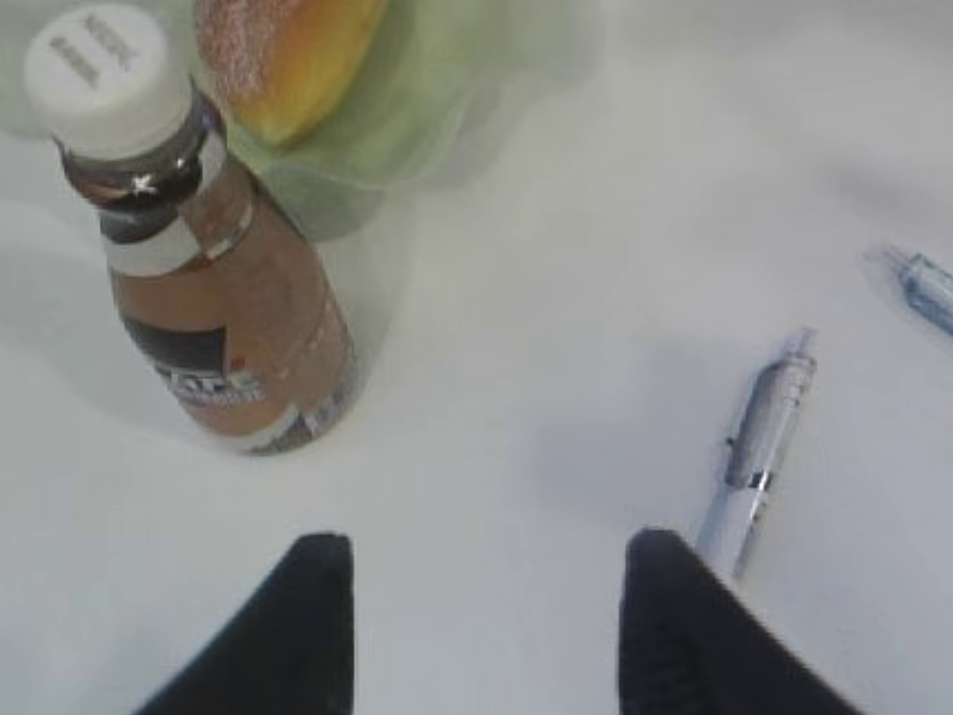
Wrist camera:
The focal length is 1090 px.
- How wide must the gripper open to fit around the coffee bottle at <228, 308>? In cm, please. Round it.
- 5 cm
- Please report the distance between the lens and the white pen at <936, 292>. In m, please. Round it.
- 0.36 m
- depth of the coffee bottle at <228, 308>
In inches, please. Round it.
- 11 in
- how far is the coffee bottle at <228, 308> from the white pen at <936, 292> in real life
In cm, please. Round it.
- 23 cm
